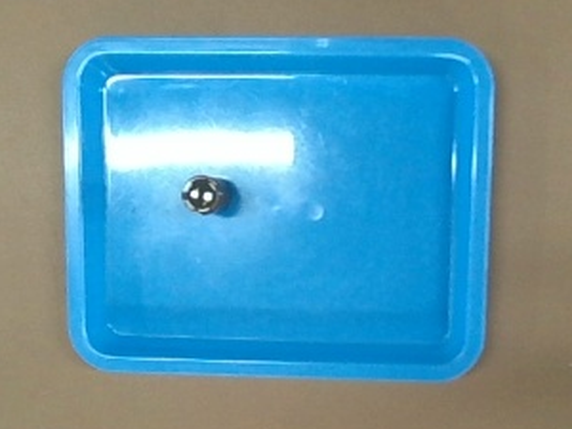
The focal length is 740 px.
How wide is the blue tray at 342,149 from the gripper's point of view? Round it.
I'd say 33 cm.
